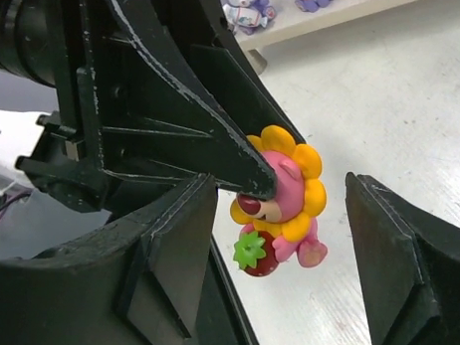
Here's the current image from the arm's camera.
How far does the camera sit from the flower toy near (280, 225)?
roughly 182 mm
Should the hand be moved left or right to match up with the strawberry near (253, 255)?
left
